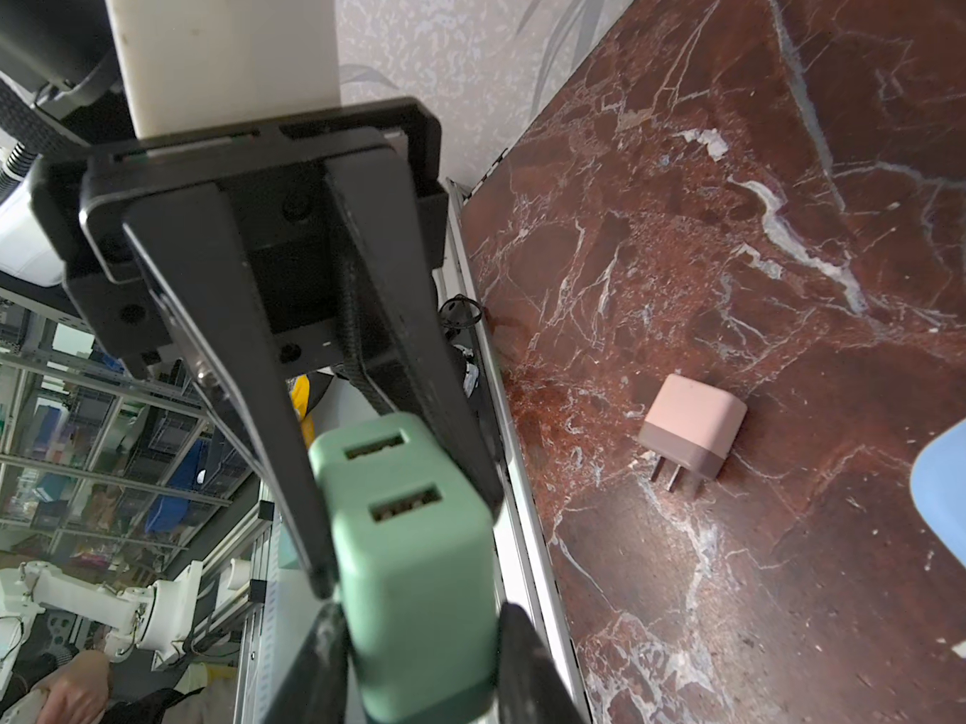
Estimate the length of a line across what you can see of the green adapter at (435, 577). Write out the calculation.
Actual span ~ 2.6 cm
Opposite edges: (337, 596), (493, 566)
Apparent span = sqrt((493 - 337)**2 + (596 - 566)**2) = 159 px
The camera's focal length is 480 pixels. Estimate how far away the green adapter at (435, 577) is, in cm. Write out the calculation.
Depth = focal length * actual span / apparent span = 480 * 2.6 / 159 = 7.8 cm
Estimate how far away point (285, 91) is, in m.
0.118
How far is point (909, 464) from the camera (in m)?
0.215
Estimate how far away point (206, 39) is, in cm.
9.8
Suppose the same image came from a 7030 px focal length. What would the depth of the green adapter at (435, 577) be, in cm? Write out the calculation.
Depth = focal length * actual span / apparent span = 7030 * 2.6 / 159 = 115.0 cm
